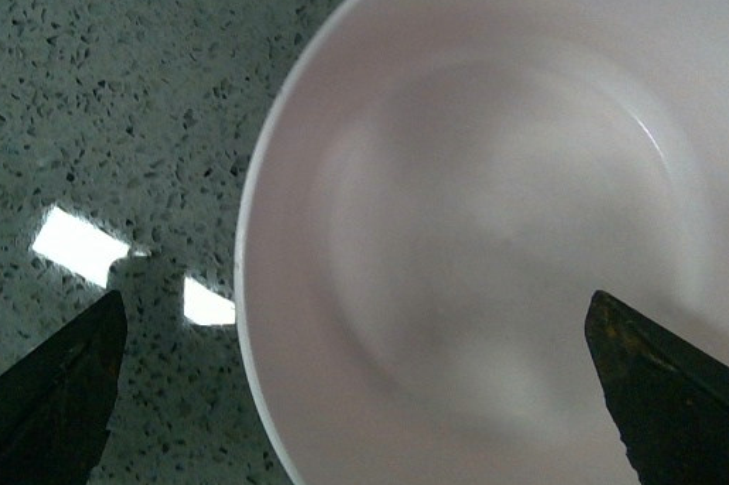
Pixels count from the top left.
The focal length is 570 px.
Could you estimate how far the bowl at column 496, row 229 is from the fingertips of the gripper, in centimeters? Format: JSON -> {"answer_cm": 5.0}
